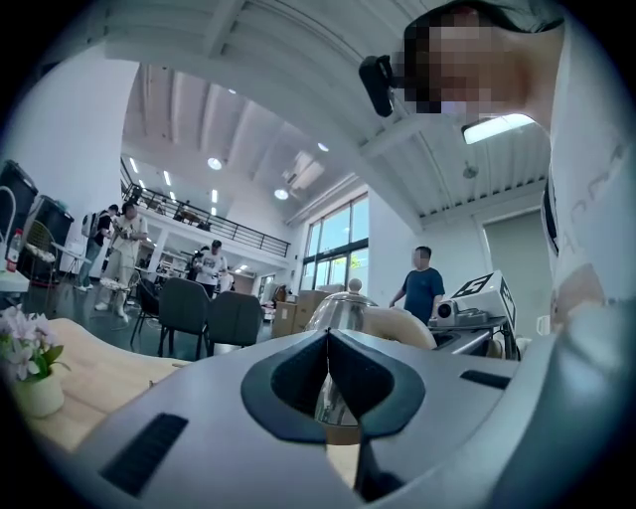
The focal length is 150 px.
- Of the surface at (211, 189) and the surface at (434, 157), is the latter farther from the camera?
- No
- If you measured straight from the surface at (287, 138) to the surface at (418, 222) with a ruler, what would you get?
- 4.51 meters
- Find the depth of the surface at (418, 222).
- 2.59 meters
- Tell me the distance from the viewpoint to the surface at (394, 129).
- 1.26 meters
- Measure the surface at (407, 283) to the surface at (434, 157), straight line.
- 1.75 meters
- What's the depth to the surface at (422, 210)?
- 2.55 meters
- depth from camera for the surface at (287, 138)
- 4.03 meters
